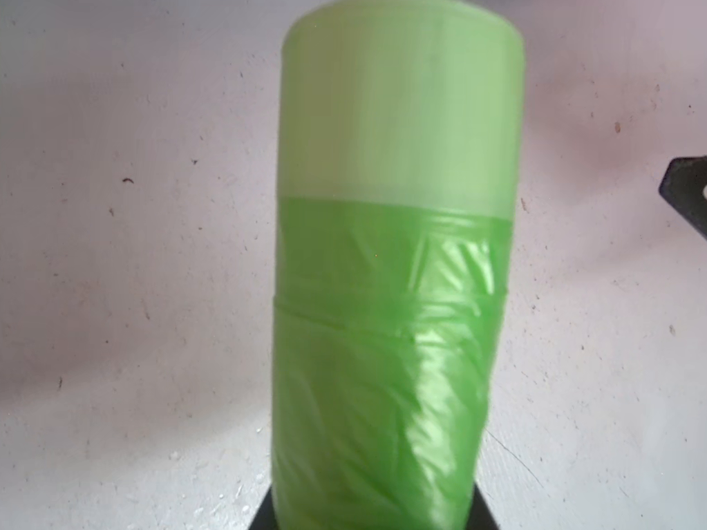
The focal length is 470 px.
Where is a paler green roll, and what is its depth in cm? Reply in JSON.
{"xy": [403, 69], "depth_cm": 6.4}
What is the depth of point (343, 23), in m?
0.066
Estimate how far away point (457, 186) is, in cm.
6.6
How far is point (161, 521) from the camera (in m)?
0.168
